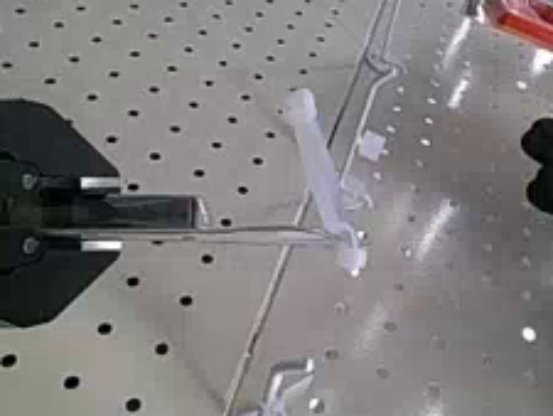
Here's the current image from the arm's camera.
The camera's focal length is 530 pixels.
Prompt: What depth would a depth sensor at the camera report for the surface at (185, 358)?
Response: 10.3 in.

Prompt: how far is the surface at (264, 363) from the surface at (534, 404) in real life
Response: 6.0 in.

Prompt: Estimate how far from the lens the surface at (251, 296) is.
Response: 11.5 in.

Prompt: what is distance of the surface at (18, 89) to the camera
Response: 14.0 in.

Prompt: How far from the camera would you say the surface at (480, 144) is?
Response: 16.7 in.

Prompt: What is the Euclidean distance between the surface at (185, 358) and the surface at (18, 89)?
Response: 8.3 in.

